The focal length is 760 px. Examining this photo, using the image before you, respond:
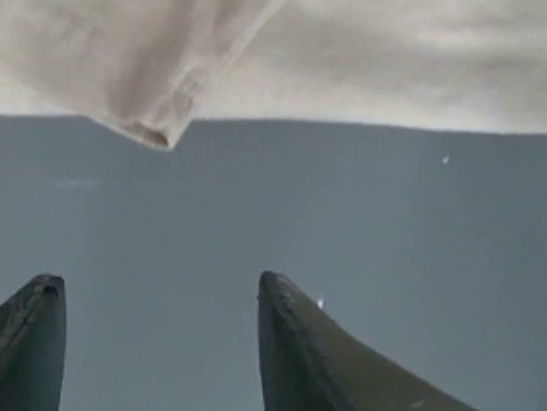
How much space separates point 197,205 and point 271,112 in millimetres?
56

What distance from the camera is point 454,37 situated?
323mm

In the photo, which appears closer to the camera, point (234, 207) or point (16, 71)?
point (16, 71)

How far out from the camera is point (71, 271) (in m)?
0.29

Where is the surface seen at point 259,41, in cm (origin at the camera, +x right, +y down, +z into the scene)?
(-0.5, -5.5, 25.9)

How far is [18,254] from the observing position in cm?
27.0

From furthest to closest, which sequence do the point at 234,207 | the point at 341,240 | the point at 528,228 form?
the point at 528,228 > the point at 341,240 > the point at 234,207

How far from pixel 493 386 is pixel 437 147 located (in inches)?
7.45

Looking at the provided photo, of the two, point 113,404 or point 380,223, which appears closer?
point 113,404

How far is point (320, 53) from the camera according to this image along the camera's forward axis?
0.28m

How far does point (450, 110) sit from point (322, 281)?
0.10 m

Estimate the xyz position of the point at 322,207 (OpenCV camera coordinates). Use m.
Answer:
(0.020, 0.001, 0.341)

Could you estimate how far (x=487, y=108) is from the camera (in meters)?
0.35

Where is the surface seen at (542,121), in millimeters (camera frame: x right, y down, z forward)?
(125, -40, 380)

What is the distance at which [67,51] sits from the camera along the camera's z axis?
0.746 feet

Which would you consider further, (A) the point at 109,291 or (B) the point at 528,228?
(B) the point at 528,228

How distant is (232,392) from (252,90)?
0.17 meters

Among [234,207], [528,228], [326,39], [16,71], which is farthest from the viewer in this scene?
[528,228]

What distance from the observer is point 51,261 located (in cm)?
27.9

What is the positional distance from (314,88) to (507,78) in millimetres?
118

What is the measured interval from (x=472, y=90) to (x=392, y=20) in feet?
0.21

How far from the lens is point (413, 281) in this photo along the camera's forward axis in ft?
1.30

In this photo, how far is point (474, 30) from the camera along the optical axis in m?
0.33
